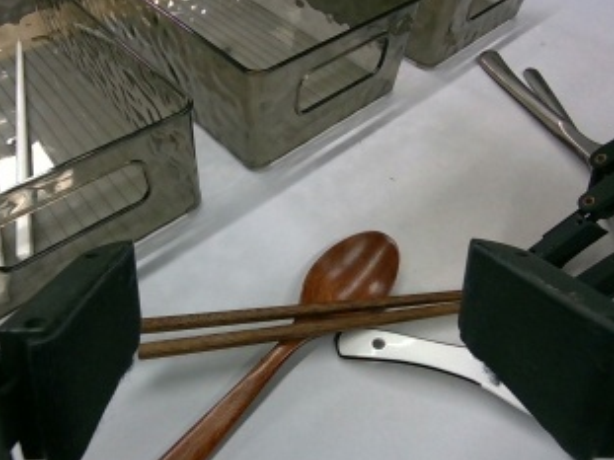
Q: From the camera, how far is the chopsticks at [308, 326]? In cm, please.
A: 21.0cm.
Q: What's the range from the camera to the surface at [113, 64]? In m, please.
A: 0.265m.
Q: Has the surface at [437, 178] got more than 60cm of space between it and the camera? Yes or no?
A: No.
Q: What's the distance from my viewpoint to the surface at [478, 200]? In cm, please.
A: 29.4cm.
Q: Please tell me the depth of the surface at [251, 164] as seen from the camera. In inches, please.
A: 11.3in.
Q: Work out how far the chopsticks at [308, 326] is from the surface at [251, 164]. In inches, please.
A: 4.9in.
